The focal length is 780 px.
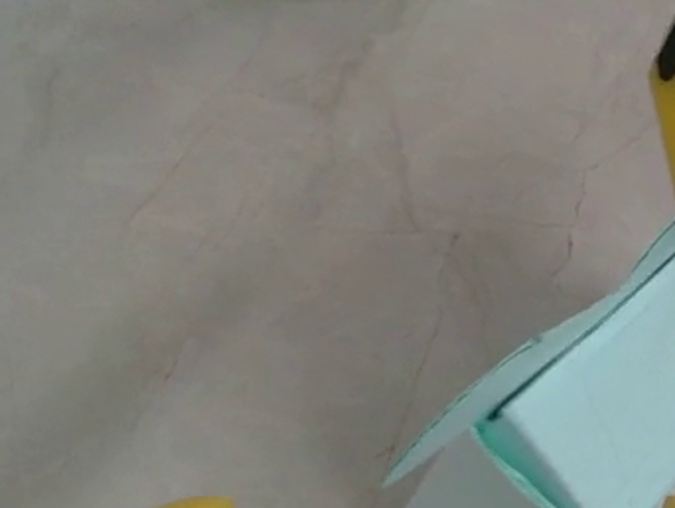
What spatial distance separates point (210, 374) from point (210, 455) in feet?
0.092

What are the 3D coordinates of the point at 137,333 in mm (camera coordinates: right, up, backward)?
(-68, -27, -277)

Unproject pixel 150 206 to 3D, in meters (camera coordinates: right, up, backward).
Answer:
(-0.069, 0.018, -0.303)

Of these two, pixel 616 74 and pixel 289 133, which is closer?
pixel 289 133

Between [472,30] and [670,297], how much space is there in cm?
24.0

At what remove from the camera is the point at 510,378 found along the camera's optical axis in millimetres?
179

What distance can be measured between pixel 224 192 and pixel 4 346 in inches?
3.73

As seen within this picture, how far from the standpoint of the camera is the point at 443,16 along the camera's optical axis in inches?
15.46

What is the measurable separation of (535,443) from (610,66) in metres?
0.295

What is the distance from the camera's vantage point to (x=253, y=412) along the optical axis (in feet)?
0.888

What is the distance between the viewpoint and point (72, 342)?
0.889 feet

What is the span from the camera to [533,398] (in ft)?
0.556

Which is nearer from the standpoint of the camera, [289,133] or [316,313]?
[316,313]

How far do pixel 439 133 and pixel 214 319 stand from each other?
0.448 feet

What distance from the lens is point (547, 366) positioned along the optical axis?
17.4 cm

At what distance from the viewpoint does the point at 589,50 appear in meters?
0.405

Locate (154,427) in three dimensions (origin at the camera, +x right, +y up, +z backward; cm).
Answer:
(-5.8, -5.6, -26.2)

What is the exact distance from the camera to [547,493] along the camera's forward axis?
0.546 feet

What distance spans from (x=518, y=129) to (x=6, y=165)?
21.7 centimetres

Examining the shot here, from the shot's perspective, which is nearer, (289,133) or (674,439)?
(674,439)

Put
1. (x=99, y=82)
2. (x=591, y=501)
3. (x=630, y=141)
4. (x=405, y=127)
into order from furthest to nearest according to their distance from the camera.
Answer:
(x=630, y=141)
(x=405, y=127)
(x=99, y=82)
(x=591, y=501)

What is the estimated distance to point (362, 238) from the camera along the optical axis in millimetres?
315

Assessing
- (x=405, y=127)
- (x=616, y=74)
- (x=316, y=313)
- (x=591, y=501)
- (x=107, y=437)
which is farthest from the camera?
(x=616, y=74)
